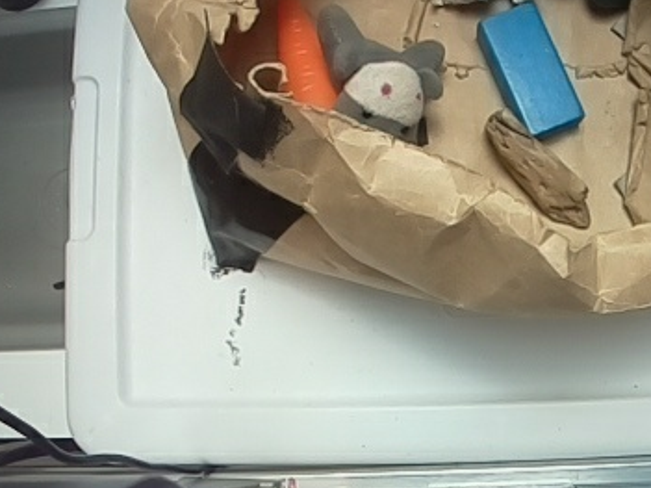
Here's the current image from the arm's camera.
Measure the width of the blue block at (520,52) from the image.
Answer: approximately 3.1 centimetres
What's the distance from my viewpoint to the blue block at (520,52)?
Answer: approximately 28.4 centimetres
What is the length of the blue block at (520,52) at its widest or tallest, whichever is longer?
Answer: approximately 6.1 centimetres
